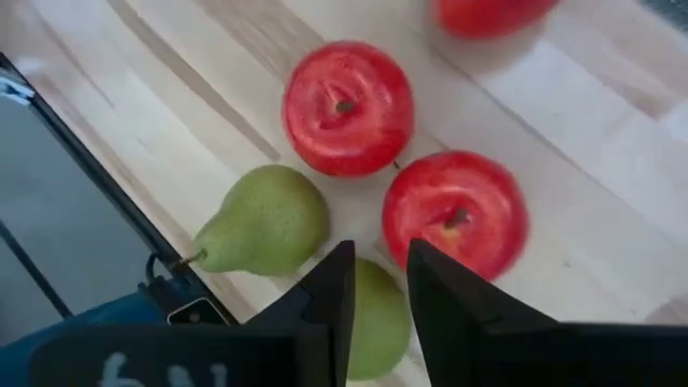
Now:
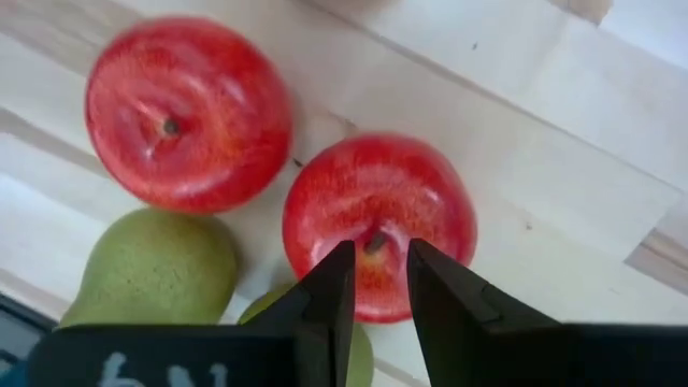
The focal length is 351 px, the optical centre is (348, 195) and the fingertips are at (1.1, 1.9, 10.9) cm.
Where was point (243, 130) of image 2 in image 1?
[386, 123]
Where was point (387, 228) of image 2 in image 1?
[465, 215]
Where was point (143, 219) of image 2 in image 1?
[280, 171]
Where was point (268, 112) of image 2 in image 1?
[403, 117]
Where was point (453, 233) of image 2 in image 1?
[509, 233]
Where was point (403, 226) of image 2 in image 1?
[474, 218]
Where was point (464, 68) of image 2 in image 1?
[547, 130]
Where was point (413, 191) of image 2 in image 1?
[488, 195]
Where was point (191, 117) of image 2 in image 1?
[357, 105]
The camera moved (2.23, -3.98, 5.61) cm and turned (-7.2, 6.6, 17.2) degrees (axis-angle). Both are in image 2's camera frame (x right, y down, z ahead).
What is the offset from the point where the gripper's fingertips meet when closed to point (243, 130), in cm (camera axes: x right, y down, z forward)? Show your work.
Same point in image 1: (386, 123)
Lens distortion: small
Corrected for the turn = (386, 123) rotated by (7.2, -6.6, -17.2) degrees = (316, 74)
Parallax in x = 316 - 243 = 73 px
Pixels from centre = 316 - 348 = -32 px
Depth = (focal length * move right - pixels from centre * move ahead) / parallax = (351 * 2.23 - (-32) * 5.61) / 73 = (782.73 - (-179.52)) / 73 = 962.25 / 73 = 13.2 cm
Right of the camera = (x - centre x) * depth / focal length = (243 - 348) * 13.2 / 351 = -3.9 cm
Down from the camera = (y - centre y) * depth / focal length = (130 - 195) * 13.2 / 351 = -2.4 cm
From the fingertips = (right, down, depth) - fingertips = (-3.9, -2.4, 13.2) - (1.1, 1.9, 10.9) = (-5.0, -4.3, 2.3) cm
Between the fingers? no
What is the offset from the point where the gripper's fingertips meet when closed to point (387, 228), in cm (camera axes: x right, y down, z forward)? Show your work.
Same point in image 1: (465, 215)
Lens distortion: small
Corrected for the turn = (465, 215) rotated by (7.2, -6.6, -17.2) degrees = (417, 143)
Parallax in y = 143 - 228 = -85 px
Pixels from centre = 143 - 195 = -52 px
Depth = (focal length * move down - pixels from centre * move ahead) / parallax = (351 * (-3.98) - (-52) * 5.61) / (-85) = (-1396.98 - (-291.72)) / (-85) = -1105.26 / (-85) = 13.0 cm
Right of the camera = (x - centre x) * depth / focal length = (387 - 348) * 13.0 / 351 = 1.4 cm
Down from the camera = (y - centre y) * depth / focal length = (228 - 195) * 13.0 / 351 = 1.2 cm
From the fingertips = (right, down, depth) - fingertips = (1.4, 1.2, 13.0) - (1.1, 1.9, 10.9) = (0.3, -0.7, 2.1) cm
Between the fingers? no
